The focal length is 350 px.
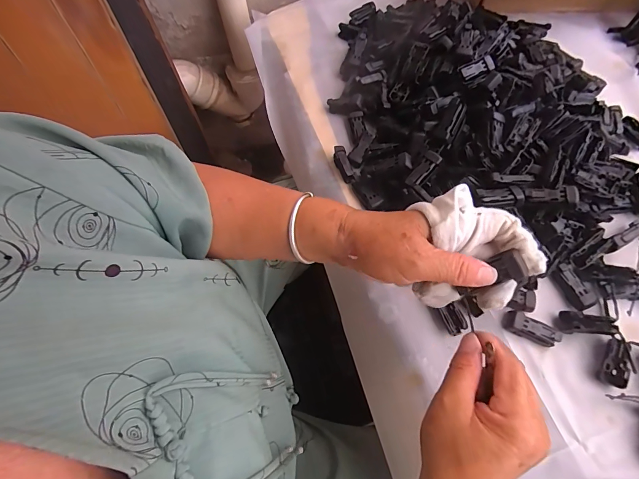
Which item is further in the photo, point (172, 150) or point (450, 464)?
point (172, 150)

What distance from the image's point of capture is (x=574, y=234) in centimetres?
37.2

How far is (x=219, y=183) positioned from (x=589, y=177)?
37.4cm

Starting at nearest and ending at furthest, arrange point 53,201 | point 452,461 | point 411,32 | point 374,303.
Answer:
1. point 53,201
2. point 452,461
3. point 374,303
4. point 411,32

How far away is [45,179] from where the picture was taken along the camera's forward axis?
0.195 m

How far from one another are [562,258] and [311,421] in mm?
353

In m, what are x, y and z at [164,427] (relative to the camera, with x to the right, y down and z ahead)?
(-0.091, 0.111, 0.207)

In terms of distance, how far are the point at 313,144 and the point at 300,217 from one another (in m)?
0.212

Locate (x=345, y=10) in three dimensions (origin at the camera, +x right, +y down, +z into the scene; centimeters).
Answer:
(4.0, -35.1, 53.9)

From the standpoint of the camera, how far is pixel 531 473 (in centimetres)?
30.5

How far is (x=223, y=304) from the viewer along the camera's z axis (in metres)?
0.291

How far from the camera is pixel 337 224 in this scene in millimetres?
273

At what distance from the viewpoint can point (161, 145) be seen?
30.8cm

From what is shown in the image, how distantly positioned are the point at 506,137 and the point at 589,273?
0.167 m

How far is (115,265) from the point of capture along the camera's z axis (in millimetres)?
211

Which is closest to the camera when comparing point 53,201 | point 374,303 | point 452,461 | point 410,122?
point 53,201

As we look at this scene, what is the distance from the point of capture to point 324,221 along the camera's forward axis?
10.92 inches

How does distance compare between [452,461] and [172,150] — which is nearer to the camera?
[452,461]

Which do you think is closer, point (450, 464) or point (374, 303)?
point (450, 464)

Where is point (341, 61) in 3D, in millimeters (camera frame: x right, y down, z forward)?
(33, -260, 515)

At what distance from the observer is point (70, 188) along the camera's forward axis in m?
0.209

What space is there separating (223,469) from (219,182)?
0.223m

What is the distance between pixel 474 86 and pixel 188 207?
0.358 metres
